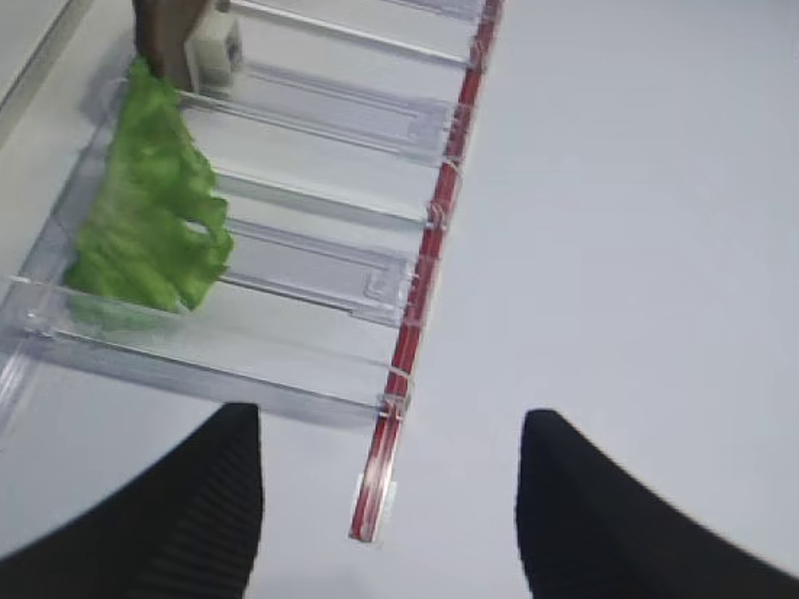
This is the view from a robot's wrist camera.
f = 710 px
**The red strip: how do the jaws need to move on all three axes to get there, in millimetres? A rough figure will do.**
Left by 11 millimetres, down by 127 millimetres, forward by 149 millimetres

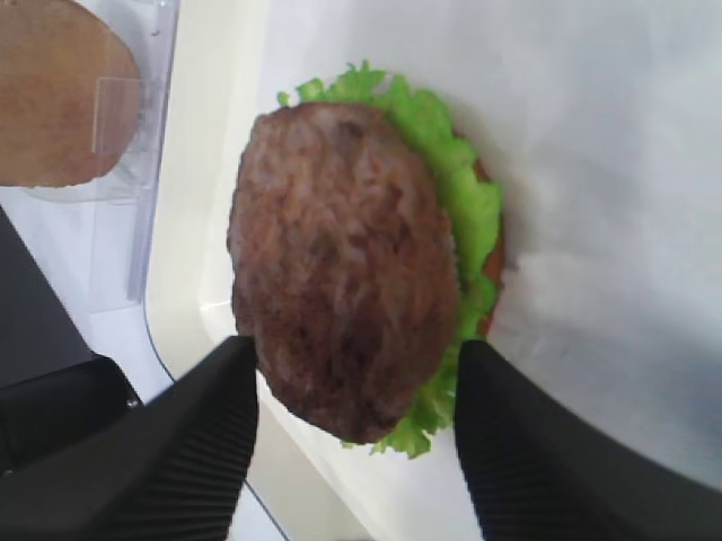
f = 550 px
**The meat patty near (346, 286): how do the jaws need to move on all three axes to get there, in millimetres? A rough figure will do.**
Left by 4 millimetres, up by 10 millimetres, forward by 20 millimetres

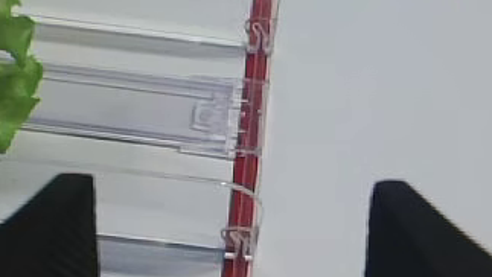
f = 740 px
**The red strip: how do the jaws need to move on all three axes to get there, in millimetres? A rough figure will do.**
Left by 1 millimetre, down by 119 millimetres, forward by 138 millimetres

